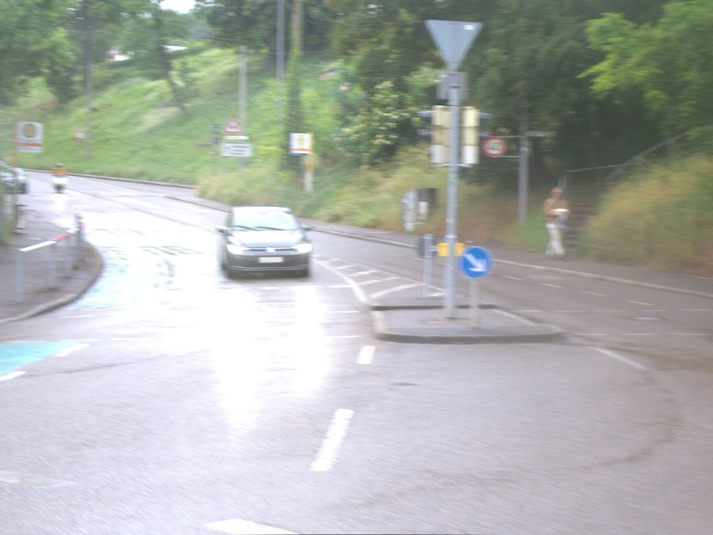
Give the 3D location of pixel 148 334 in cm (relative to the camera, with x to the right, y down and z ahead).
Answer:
(-276, 88, 2027)

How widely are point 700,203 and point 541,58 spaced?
8726 mm

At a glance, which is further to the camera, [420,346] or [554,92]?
[554,92]

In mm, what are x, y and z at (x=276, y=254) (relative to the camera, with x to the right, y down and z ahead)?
(-1645, -271, 31358)

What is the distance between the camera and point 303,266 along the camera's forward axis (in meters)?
32.5

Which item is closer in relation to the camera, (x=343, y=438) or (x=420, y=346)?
(x=343, y=438)

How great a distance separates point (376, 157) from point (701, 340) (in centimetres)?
4602

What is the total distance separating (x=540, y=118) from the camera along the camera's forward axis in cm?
4644

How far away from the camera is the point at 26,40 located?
38.6 m

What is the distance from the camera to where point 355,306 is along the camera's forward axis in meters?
24.3

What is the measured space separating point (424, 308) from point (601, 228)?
50.9 feet

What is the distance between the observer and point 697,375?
49.0 ft

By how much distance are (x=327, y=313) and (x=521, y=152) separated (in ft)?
91.8

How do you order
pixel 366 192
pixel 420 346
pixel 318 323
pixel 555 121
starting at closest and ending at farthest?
1. pixel 420 346
2. pixel 318 323
3. pixel 555 121
4. pixel 366 192

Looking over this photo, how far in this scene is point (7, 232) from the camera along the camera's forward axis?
128 feet

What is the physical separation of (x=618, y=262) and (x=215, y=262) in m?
9.08

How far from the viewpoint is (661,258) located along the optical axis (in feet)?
114

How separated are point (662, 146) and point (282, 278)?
1938 centimetres

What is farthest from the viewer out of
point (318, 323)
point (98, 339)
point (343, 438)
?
point (318, 323)

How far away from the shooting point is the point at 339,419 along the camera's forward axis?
1171cm

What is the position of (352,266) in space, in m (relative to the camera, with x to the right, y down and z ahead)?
(-0.09, -0.02, 32.53)

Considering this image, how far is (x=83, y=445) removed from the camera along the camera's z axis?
10.8 m

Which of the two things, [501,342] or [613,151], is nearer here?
[501,342]
